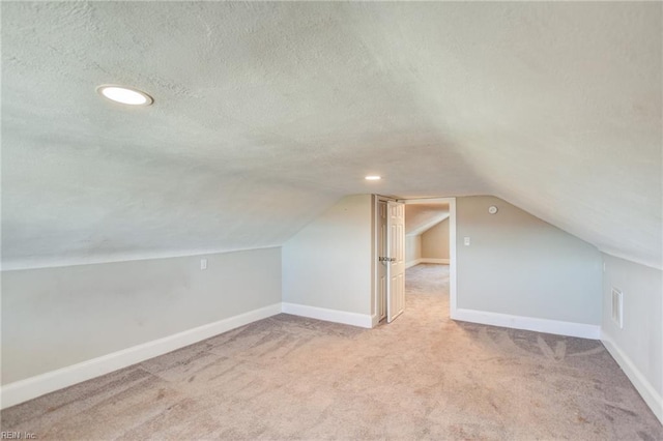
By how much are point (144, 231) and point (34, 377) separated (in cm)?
137

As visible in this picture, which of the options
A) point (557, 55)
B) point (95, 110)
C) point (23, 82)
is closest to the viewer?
point (557, 55)

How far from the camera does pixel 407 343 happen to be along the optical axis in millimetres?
3705

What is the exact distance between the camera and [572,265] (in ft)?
12.7

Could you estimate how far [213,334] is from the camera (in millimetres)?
3918

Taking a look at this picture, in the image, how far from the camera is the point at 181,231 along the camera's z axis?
323cm

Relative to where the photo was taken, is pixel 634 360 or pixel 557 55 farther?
pixel 634 360

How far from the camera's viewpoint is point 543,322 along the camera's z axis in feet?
13.1

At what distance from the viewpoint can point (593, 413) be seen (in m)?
2.31

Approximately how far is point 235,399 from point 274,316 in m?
2.20

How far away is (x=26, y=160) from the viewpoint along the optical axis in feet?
5.64

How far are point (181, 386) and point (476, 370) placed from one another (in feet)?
8.62

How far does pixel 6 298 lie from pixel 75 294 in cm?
44

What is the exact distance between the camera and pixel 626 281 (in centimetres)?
293

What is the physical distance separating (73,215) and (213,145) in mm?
1337

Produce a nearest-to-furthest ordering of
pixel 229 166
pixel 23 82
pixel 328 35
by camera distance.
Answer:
pixel 328 35 → pixel 23 82 → pixel 229 166

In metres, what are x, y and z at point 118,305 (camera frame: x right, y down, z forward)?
(-2.04, 0.82, 3.10)

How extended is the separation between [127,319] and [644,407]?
437 cm

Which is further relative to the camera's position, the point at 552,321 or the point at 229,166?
the point at 552,321

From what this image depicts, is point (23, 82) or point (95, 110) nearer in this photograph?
point (23, 82)

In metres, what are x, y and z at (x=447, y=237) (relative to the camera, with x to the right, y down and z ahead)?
(3.80, 0.56, 10.62)

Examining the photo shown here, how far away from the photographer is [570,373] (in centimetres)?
293

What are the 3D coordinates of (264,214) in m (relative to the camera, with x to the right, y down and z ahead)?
(-0.79, -0.07, 3.80)
